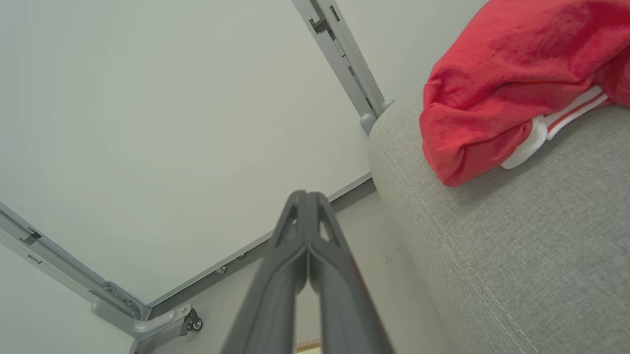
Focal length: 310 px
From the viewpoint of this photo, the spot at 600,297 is 0.18 metres away.
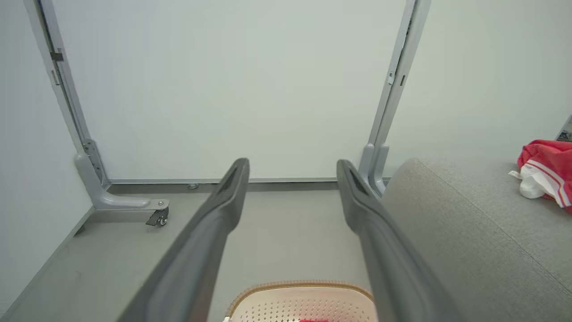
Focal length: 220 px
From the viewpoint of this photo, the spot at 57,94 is 0.49 metres away.
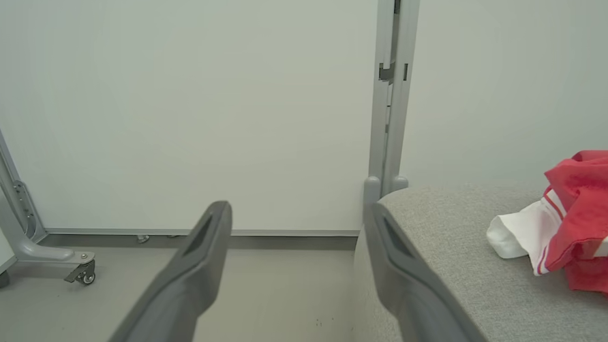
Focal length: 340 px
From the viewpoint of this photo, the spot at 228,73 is 0.74 metres away.
